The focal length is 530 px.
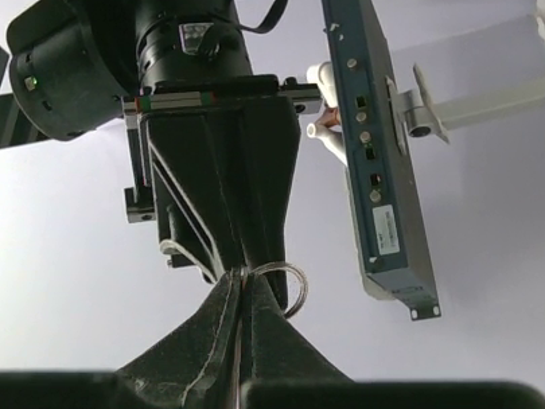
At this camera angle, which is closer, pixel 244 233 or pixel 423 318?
pixel 244 233

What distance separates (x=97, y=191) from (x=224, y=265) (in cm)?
93.3

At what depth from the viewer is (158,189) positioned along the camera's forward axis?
22.6 cm

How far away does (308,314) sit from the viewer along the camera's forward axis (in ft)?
2.749

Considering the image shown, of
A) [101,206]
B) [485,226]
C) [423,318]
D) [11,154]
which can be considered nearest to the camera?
[423,318]

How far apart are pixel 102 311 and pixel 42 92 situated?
71.0cm

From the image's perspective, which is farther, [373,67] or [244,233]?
[373,67]

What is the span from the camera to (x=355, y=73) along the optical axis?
23.52 inches

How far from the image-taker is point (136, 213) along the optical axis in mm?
268

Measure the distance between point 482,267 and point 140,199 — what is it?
0.665 m

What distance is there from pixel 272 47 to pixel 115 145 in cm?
37.7

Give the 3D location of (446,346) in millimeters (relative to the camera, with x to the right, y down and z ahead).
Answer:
(252, 207, 760)

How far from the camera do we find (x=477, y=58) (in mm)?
989

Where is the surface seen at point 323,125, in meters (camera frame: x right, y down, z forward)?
(0.072, -0.110, 0.746)

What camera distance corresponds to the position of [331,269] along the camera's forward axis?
2.822 ft

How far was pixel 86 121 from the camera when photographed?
0.298m

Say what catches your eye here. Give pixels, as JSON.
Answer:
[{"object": "thin silvery ring", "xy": [292, 291]}]

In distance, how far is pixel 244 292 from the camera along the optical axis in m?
0.126
